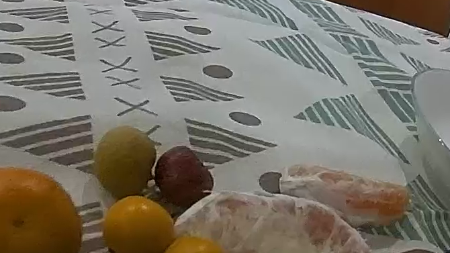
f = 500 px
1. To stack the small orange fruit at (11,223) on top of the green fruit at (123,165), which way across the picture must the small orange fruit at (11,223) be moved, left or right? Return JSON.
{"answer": "right"}
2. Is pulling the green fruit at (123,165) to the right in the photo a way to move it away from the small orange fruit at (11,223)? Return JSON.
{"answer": "yes"}
